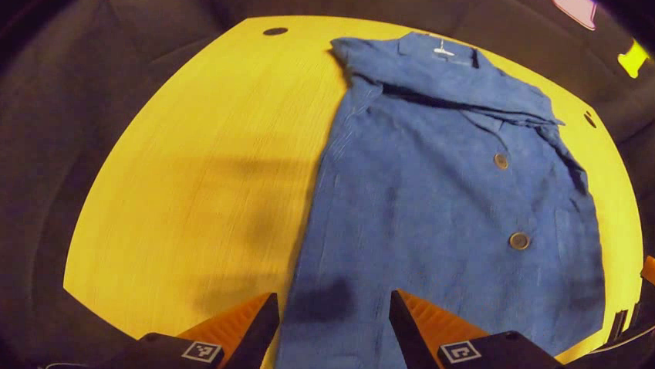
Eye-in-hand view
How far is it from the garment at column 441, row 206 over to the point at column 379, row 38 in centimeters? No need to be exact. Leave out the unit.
40

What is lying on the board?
a blue buttoned garment

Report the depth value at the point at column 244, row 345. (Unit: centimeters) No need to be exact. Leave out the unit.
8

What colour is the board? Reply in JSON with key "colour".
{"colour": "yellow"}

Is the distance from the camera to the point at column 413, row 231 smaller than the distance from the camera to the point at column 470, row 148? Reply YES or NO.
YES.

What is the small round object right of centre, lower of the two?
a button

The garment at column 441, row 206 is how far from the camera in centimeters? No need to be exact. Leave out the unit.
22

